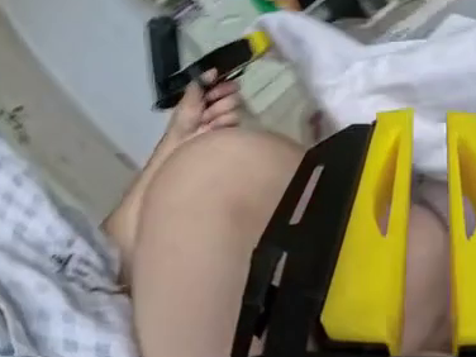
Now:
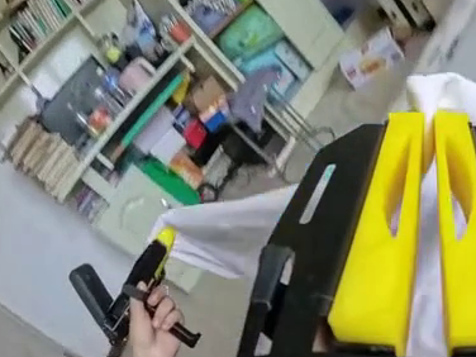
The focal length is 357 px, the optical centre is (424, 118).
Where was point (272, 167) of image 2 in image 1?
[370, 20]
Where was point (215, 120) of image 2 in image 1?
out of view
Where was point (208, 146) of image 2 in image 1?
out of view
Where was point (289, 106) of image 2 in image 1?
out of view
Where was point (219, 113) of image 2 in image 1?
out of view
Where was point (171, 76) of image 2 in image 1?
out of view
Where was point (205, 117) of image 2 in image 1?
out of view
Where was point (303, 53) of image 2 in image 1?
out of view
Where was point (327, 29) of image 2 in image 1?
out of view
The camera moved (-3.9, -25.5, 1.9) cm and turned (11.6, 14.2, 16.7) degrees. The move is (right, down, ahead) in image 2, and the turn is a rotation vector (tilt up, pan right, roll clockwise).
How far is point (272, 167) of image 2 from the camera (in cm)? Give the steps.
Same point in image 1: (370, 20)
Lens distortion: too large to triangulate
Estimated depth ~ 194.4 cm
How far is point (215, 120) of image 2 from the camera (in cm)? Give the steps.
Same point in image 1: out of view, so can't triangulate
Estimated depth ~ 183.3 cm
